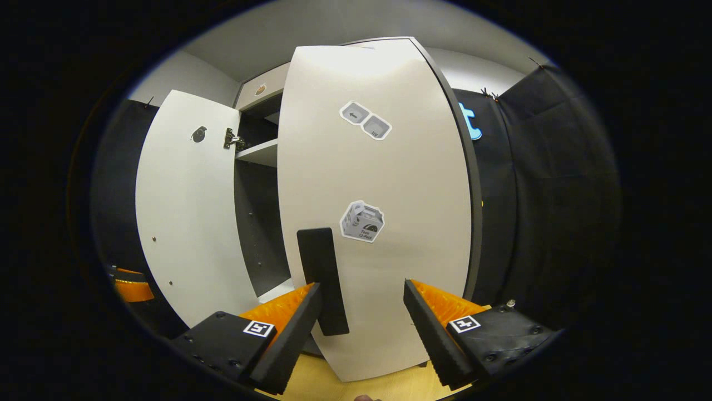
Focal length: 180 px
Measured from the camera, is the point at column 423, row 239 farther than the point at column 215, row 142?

No.

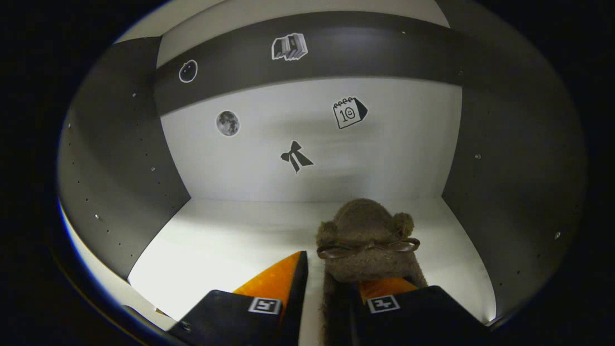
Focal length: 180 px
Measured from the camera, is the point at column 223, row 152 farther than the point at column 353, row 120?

Yes.

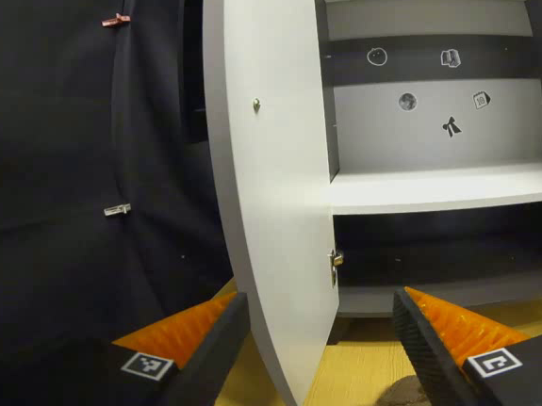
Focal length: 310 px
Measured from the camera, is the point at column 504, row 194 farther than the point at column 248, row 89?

Yes.

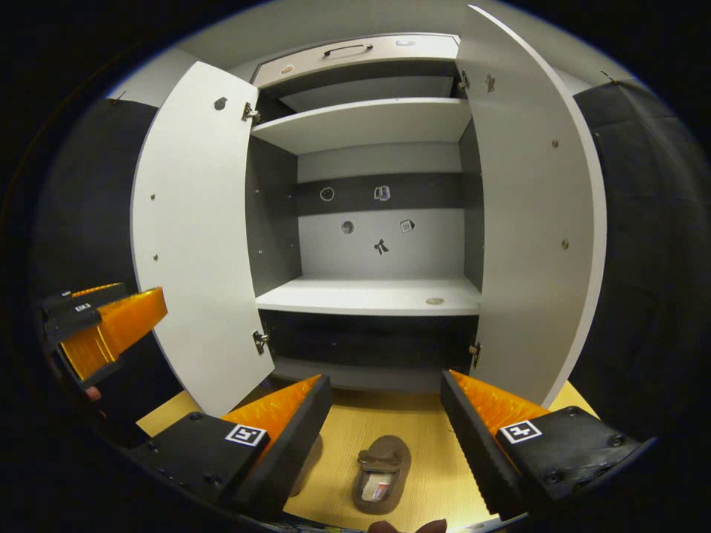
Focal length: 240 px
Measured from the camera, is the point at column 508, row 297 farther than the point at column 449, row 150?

No.

